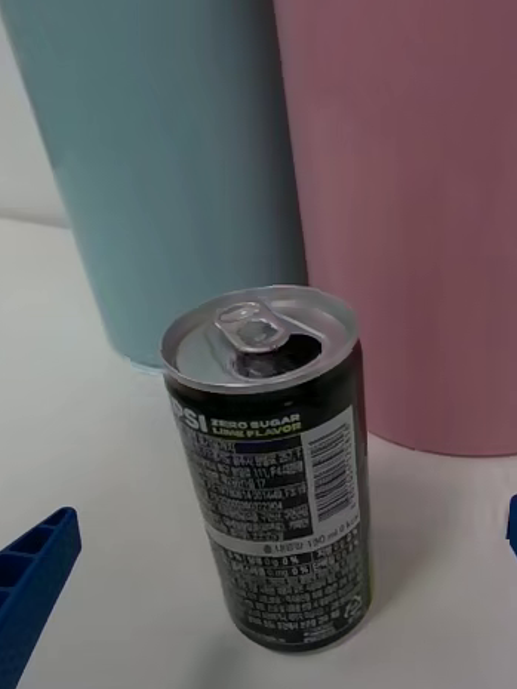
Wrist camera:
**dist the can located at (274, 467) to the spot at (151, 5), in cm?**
Close to 19.7cm.

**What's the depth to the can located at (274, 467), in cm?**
Depth: 14.0cm.

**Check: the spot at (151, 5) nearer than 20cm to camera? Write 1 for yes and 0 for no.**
0

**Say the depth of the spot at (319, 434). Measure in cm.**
Estimated at 13.8cm.

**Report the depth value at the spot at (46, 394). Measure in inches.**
Roughly 13.2in from the viewpoint.

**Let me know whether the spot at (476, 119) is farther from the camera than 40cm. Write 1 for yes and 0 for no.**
0

